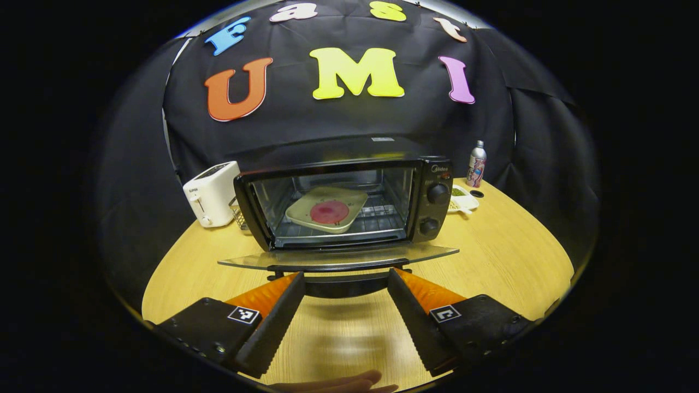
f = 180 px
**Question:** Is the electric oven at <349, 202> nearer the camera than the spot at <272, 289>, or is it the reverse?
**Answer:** spot at <272, 289>

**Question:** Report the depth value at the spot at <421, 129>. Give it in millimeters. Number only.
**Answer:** 557

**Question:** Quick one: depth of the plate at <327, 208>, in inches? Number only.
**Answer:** 13.4

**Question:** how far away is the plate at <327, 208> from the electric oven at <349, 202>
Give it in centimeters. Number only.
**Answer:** 4.9

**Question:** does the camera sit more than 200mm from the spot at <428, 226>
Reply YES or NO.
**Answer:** YES

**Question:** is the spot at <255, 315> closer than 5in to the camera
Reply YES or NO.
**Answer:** YES

